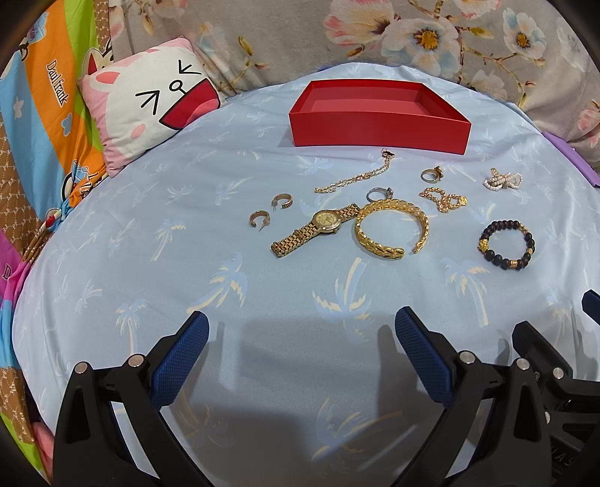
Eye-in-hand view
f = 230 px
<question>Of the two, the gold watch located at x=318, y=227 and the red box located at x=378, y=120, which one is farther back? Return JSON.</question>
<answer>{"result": "red box"}</answer>
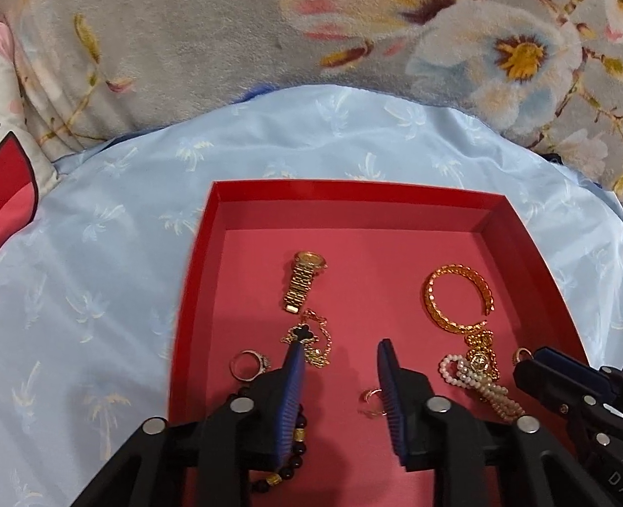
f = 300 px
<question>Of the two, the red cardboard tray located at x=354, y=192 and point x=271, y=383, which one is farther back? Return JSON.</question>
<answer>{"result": "red cardboard tray located at x=354, y=192"}</answer>
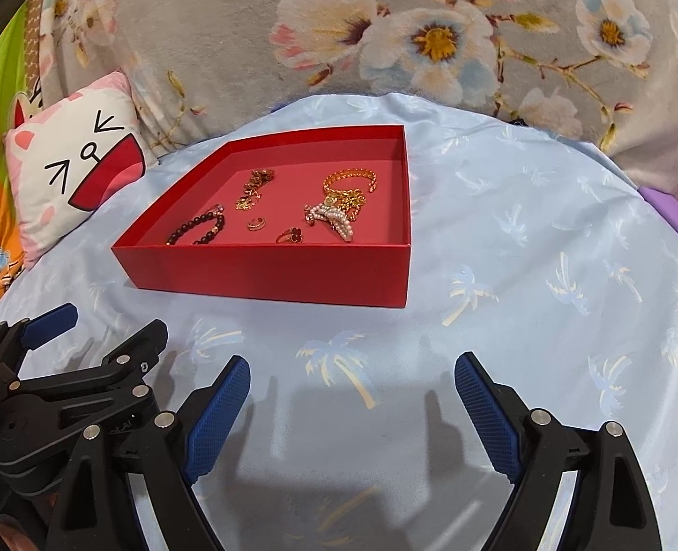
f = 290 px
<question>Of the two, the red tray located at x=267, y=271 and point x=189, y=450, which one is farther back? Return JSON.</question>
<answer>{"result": "red tray located at x=267, y=271"}</answer>
